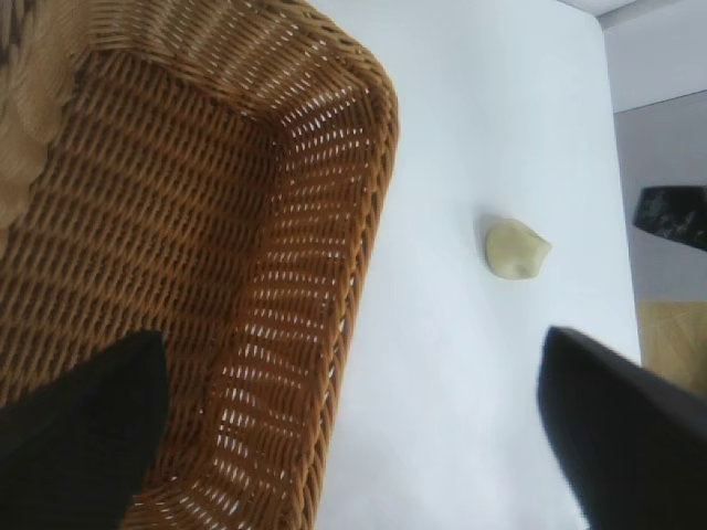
Along the viewing direction, how far away is pixel 80,381?
Approximately 3.7 inches
Can you estimate how far pixel 76,421 is from pixel 488,407?
Approximately 17.8 inches
I'd like to know which is nearer the camera: pixel 209,109 or pixel 370,27.
Pixel 209,109
Measure how much further back pixel 488,407 is relative to pixel 367,341.
Approximately 3.3 inches
Which is more close to camera, pixel 555,387 or pixel 76,421?
Pixel 76,421
